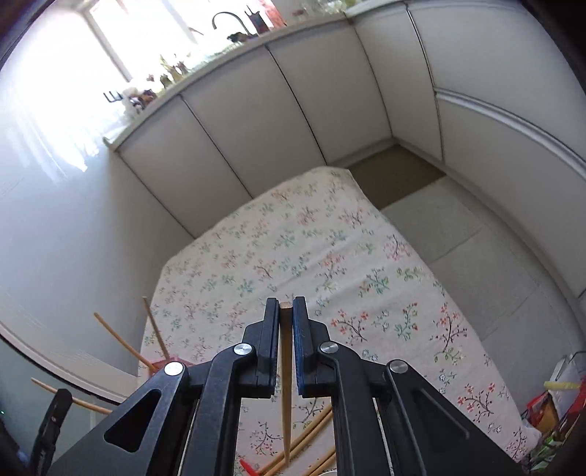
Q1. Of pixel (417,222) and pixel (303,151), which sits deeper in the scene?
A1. pixel (303,151)

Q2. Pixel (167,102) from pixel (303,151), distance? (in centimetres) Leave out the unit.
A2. 66.1

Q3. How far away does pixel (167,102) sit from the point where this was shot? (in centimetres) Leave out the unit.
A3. 69.8

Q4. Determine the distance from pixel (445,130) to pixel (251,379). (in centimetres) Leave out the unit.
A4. 91.0

